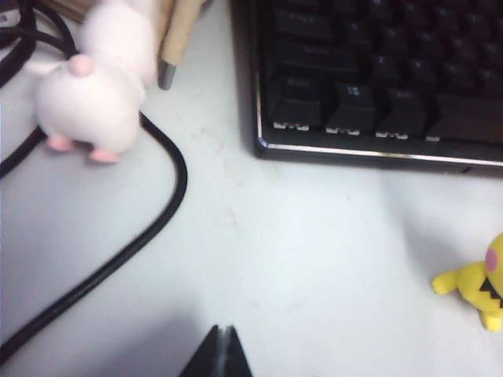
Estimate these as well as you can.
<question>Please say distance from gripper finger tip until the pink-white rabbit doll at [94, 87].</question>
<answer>3.4 in.</answer>
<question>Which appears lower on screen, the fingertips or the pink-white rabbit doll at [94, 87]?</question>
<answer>The fingertips.</answer>
